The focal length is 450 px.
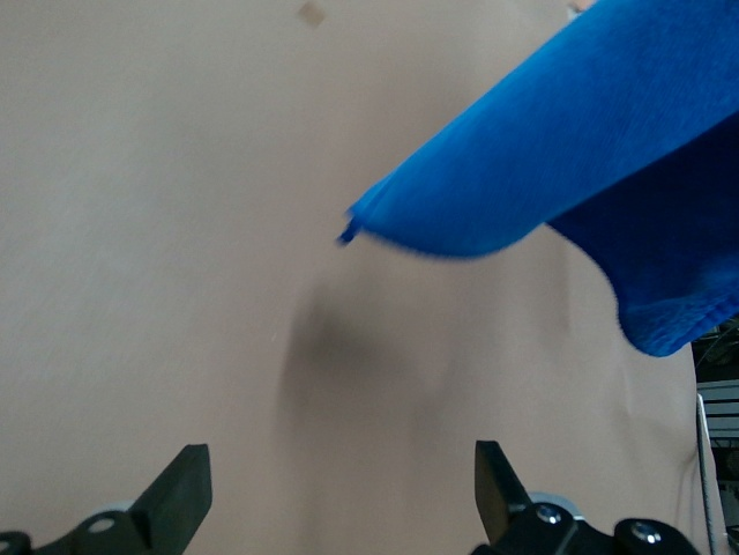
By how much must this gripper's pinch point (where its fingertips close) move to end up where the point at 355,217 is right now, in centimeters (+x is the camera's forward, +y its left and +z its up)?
(5.7, -0.1, 9.4)

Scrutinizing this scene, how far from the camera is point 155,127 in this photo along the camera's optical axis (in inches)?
13.84

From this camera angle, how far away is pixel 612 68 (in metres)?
0.180

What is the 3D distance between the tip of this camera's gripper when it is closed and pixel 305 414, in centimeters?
19.3

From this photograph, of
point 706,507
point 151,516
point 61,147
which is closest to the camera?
point 151,516

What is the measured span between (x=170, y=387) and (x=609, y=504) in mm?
491

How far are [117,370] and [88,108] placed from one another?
7.69 inches

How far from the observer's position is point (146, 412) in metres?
0.291

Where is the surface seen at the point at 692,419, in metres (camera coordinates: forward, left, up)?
(0.659, -0.474, -0.203)

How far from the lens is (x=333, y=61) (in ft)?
1.571

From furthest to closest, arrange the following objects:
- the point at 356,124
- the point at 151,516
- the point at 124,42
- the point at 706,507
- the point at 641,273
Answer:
the point at 706,507, the point at 356,124, the point at 124,42, the point at 641,273, the point at 151,516

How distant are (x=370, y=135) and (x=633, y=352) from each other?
1.550 feet

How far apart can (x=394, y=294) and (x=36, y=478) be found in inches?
11.57

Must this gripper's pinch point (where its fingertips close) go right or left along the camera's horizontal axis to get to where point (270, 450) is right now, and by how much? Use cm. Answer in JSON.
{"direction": "left", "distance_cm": 6.5}

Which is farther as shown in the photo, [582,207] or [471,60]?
[471,60]

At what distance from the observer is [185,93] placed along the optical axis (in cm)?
37.5

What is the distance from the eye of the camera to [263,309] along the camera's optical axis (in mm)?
356

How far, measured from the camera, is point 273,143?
40.6 centimetres

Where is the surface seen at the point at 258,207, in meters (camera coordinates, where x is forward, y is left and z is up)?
(0.379, 0.098, 0.064)

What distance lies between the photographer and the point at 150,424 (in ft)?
0.955

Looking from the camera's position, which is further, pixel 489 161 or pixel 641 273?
pixel 641 273

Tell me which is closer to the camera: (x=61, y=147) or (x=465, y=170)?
(x=465, y=170)

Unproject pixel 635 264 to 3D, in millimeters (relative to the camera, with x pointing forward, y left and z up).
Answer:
(285, -169, 12)

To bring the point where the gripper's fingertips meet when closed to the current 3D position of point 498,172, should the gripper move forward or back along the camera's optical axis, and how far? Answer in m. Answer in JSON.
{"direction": "forward", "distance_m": 0.027}

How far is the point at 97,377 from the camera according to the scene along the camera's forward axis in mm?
282

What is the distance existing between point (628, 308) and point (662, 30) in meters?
0.176

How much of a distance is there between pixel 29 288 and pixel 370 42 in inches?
16.90
